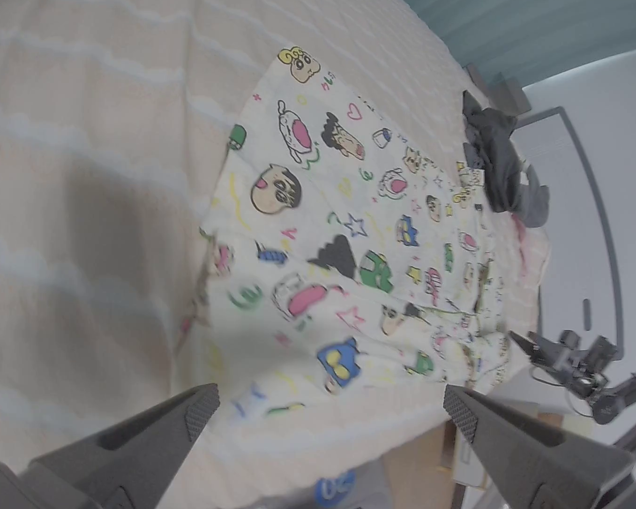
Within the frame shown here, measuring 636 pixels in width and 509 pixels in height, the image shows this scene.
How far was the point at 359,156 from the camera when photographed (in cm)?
26.1

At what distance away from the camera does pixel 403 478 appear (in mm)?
817

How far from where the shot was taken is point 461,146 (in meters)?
0.513

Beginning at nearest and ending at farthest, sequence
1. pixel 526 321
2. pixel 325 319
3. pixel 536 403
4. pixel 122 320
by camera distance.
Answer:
pixel 122 320, pixel 325 319, pixel 526 321, pixel 536 403

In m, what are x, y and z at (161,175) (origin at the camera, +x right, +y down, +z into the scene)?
(-0.098, -0.050, 0.135)

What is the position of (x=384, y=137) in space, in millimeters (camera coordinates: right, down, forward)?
(85, -155, 297)

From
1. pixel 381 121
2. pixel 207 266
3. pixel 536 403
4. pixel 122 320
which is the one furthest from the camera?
pixel 536 403

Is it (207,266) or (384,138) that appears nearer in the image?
(207,266)

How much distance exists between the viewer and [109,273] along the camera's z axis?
0.110 m

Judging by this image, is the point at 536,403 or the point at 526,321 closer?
the point at 526,321

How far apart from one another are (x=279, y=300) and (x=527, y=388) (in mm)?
1547

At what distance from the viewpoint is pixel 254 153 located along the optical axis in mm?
179

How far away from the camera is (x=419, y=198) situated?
1.062 ft

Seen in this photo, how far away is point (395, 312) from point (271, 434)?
0.494 feet

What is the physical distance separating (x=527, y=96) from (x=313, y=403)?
2.194m

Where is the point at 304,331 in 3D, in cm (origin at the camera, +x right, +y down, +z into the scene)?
(-1.0, 5.2, 15.9)

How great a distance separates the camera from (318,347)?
160 millimetres

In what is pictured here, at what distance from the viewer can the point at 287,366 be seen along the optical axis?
141mm

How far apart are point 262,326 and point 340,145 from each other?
0.648ft

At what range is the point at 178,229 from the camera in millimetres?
137

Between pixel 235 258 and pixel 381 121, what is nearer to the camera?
pixel 235 258

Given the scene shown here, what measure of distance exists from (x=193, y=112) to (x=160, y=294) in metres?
0.130

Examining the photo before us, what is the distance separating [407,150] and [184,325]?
34.1 centimetres
